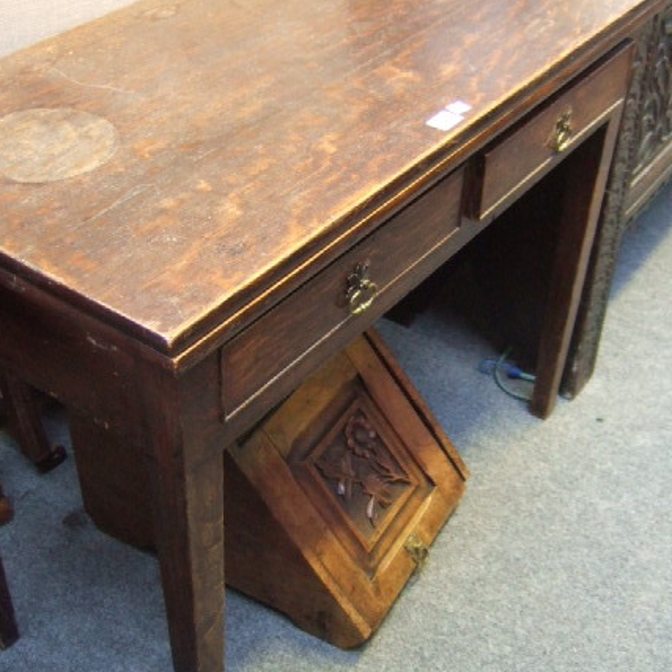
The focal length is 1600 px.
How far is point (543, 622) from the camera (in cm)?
250.0
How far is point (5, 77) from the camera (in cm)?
215.1
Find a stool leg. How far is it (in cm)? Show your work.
Pixel: (29, 422)
Edges: (3, 370), (51, 469)
Span in pixels = sqrt((51 - 3)^2 + (469 - 370)^2) = 110 px
True span ≈ 18.5 cm
Distance from the camera = focal length * true span / span in pixels = 1600 * 18.5 / 110 = 269.1 cm
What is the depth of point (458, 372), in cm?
299.8
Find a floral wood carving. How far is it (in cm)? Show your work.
Pixel: (362, 469)
Edges: (347, 420), (376, 523)
Span in pixels = sqrt((376 - 347)^2 + (523 - 420)^2) = 107 px
True span ≈ 16.8 cm
Distance from the camera = focal length * true span / span in pixels = 1600 * 16.8 / 107 = 251.2 cm
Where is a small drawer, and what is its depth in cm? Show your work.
Pixel: (339, 291)
Edges: (222, 389), (461, 191)
Span in pixels = sqrt((461 - 222)^2 + (389 - 191)^2) = 310 px
True span ≈ 38.0 cm
Distance from the camera = focal length * true span / span in pixels = 1600 * 38.0 / 310 = 196.1 cm
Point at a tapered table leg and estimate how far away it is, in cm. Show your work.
Pixel: (572, 258)
Edges: (540, 416), (619, 107)
Span in pixels = sqrt((619 - 540)^2 + (416 - 107)^2) = 319 px
True span ≈ 52.8 cm
Distance from the camera = focal length * true span / span in pixels = 1600 * 52.8 / 319 = 264.8 cm
